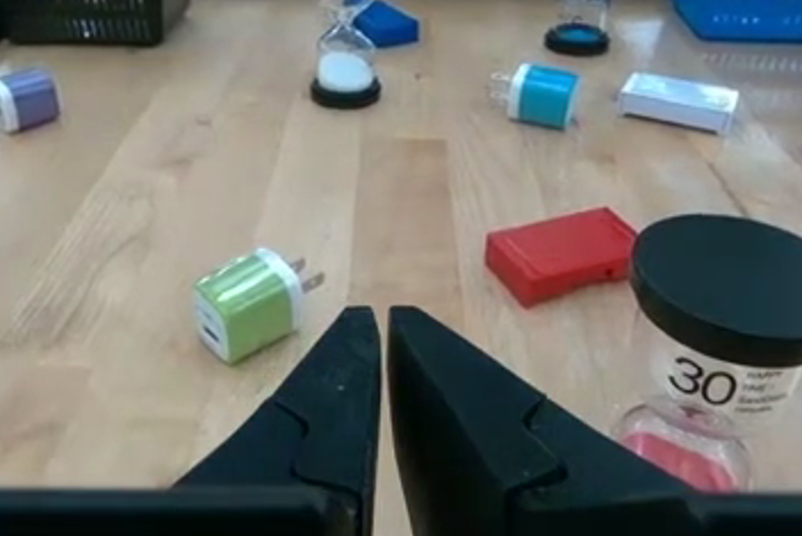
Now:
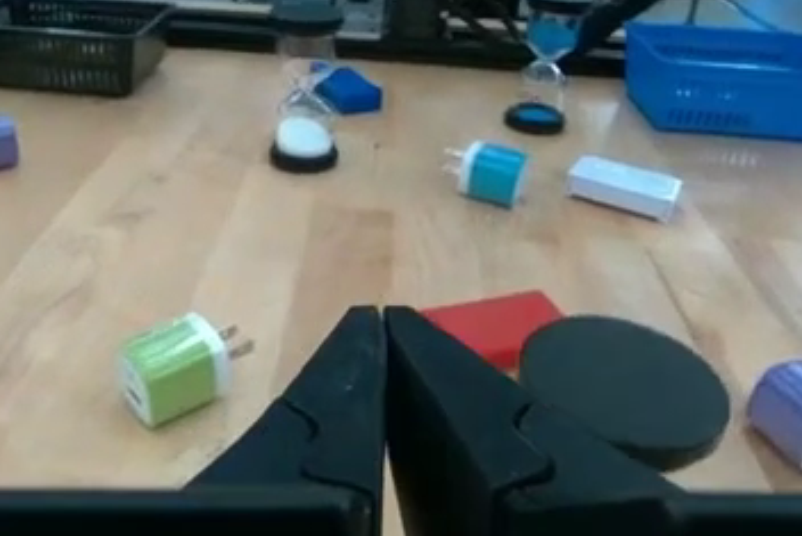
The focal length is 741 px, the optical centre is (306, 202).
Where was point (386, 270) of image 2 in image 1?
[444, 198]
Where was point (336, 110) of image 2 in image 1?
[373, 44]
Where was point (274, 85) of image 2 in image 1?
[307, 23]
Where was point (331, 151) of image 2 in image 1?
[374, 84]
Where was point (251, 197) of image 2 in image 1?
[298, 135]
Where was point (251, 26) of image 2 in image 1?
out of view
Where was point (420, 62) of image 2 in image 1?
out of view
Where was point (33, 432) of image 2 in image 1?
[114, 374]
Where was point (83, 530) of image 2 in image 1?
on the gripper
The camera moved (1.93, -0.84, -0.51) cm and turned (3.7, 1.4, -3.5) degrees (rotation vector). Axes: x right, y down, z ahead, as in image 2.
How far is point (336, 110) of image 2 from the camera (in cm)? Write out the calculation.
In image 1: (373, 44)
Lens distortion: small
Corrected for the turn = (373, 44) rotated by (-3.7, -1.4, 3.5) degrees = (362, 97)
Disparity in x = 362 - 336 = 26 px
Pixels from centre = 362 - 306 = 56 px
Depth = (focal length × move right - pixels from centre × move ahead) / disparity = (741 × 1.93 - 56 × (-0.51)) / 26 = (1430.13 - (-28.56)) / 26 = 1458.69 / 26 = 56.1 cm
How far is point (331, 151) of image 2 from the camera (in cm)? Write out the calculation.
In image 1: (374, 84)
Lens distortion: small
Corrected for the turn = (374, 84) rotated by (-3.7, -1.4, 3.5) degrees = (361, 137)
Disparity in x = 361 - 331 = 30 px
Pixels from centre = 361 - 306 = 55 px
Depth = (focal length × move right - pixels from centre × move ahead) / disparity = (741 × 1.93 - 55 × (-0.51)) / 30 = (1430.13 - (-28.05)) / 30 = 1458.18 / 30 = 48.6 cm
